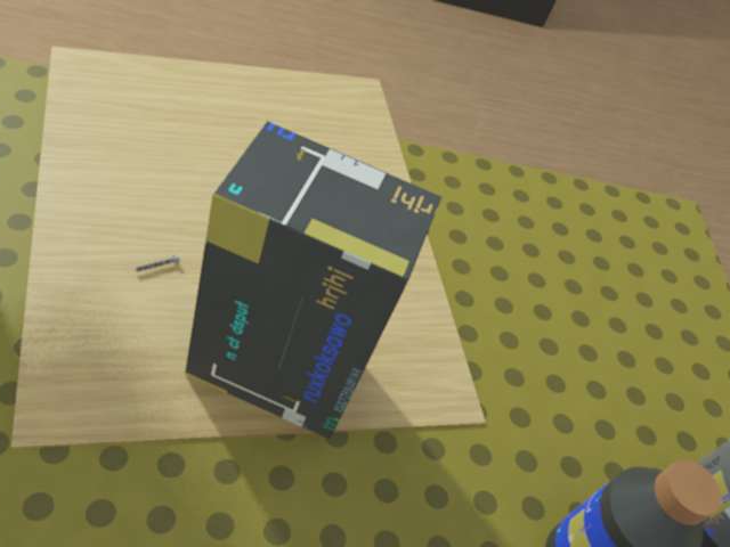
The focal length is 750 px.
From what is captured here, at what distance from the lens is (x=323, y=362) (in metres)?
0.427

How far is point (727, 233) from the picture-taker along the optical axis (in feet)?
7.244

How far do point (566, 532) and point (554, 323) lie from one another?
0.628 feet

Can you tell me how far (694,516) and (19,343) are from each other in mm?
403

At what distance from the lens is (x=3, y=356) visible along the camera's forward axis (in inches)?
18.22

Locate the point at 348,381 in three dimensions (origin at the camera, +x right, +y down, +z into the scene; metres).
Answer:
(-0.010, 0.062, 0.432)

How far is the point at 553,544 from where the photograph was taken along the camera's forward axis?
1.535 ft

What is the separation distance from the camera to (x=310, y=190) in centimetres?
37.9

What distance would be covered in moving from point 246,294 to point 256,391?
9.1 cm

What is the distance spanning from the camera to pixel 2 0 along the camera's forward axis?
79.23 inches

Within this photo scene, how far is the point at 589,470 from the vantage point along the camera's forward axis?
1.720 feet

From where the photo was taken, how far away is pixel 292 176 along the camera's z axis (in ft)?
1.254

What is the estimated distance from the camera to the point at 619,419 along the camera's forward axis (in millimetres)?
559

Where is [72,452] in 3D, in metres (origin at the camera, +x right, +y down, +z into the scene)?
(-0.171, 0.105, 0.437)

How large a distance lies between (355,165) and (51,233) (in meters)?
0.252

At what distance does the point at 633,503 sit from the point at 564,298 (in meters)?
0.243

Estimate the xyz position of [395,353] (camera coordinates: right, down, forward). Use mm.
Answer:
(22, 58, 540)

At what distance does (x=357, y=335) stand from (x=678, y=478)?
0.182 metres
